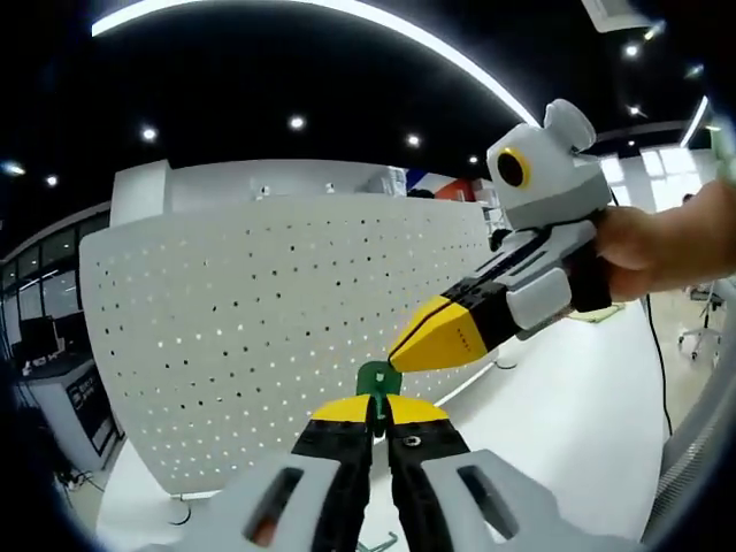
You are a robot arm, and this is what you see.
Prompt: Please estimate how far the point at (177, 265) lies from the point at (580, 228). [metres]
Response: 0.339

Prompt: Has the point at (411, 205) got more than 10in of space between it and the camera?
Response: Yes.

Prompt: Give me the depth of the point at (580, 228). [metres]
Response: 0.092

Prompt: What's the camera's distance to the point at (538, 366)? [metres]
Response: 0.424

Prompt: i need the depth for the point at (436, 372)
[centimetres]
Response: 39.5

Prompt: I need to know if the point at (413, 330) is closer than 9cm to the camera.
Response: No.

